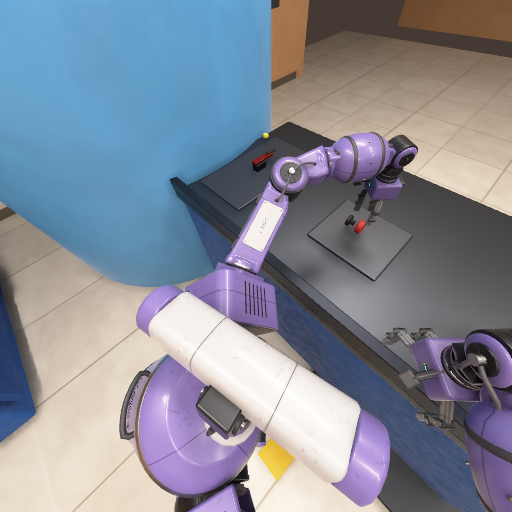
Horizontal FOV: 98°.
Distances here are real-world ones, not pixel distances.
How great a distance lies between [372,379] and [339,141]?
2.662 feet

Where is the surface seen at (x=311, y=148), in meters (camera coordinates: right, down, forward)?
(0.330, -0.640, 1.307)

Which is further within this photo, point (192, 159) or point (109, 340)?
point (109, 340)

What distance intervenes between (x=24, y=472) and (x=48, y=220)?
4.775 feet

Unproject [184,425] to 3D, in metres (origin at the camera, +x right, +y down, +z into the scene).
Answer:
(-0.103, 0.245, 0.317)

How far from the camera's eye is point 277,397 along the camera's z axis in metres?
0.237

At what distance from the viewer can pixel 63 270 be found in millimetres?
2025

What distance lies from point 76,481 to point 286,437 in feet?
5.919

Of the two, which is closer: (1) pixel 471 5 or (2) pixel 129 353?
(2) pixel 129 353

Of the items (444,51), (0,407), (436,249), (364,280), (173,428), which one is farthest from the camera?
(444,51)

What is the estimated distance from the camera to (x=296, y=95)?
12.238 feet

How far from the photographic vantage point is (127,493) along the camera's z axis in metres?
1.191

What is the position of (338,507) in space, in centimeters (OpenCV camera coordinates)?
(42.0, 128.1, 111.8)

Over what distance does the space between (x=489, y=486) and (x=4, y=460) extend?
225.2 cm

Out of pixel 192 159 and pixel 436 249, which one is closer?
pixel 436 249

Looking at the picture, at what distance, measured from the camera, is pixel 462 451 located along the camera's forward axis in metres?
0.636

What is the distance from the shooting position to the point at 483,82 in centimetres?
359.0

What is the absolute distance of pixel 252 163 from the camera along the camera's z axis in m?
1.166

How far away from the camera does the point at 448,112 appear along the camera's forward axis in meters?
3.144

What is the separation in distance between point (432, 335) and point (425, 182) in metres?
0.966

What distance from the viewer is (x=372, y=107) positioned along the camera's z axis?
3352 millimetres

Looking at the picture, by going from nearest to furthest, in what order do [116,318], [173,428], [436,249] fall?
1. [173,428]
2. [436,249]
3. [116,318]

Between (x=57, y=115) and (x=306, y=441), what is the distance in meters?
1.158
